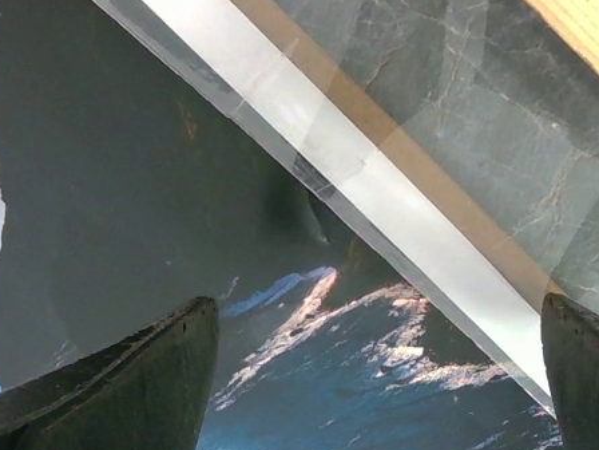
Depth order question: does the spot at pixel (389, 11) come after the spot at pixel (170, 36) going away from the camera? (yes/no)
No.

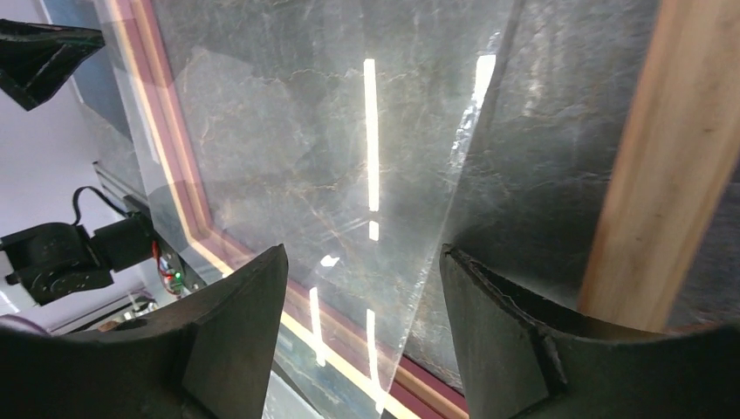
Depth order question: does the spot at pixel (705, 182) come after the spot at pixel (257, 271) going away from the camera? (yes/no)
No.

